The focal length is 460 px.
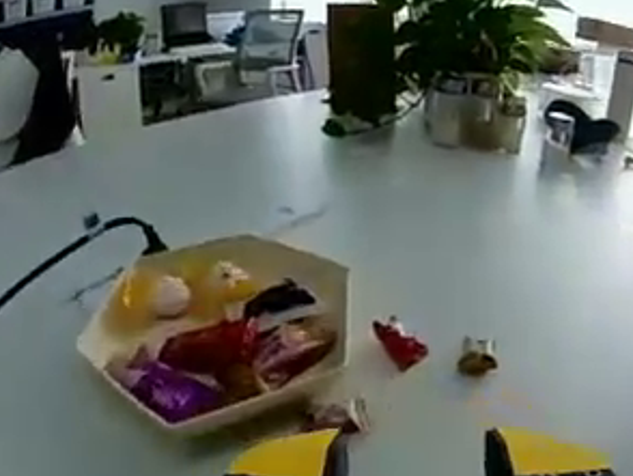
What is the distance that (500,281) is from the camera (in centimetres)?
39.4

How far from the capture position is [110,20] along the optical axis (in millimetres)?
2596

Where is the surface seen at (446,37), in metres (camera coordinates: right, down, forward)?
(0.216, -0.355, 0.718)

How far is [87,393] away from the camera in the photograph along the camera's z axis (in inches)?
11.30

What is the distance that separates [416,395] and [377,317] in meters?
0.087

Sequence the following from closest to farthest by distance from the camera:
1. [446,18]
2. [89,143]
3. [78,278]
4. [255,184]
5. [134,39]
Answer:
1. [78,278]
2. [255,184]
3. [446,18]
4. [89,143]
5. [134,39]

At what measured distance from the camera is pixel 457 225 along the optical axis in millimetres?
500

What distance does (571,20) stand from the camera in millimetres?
1896

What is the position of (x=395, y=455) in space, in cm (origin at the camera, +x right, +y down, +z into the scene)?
(4.1, 12.7, 24.1)

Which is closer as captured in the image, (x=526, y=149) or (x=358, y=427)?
(x=358, y=427)

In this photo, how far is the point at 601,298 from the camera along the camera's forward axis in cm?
35.8

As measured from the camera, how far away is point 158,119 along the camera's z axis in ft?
11.431

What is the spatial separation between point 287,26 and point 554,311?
8.653ft

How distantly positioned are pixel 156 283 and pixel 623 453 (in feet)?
1.201

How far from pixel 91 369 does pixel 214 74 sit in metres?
2.582

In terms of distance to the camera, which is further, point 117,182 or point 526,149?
point 526,149

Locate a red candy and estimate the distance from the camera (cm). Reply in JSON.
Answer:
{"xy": [399, 345], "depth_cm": 31.1}

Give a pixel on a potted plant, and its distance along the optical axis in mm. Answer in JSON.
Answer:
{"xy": [461, 44], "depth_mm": 713}

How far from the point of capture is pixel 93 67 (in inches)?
93.94

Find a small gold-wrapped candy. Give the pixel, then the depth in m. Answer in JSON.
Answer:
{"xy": [479, 358], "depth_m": 0.292}
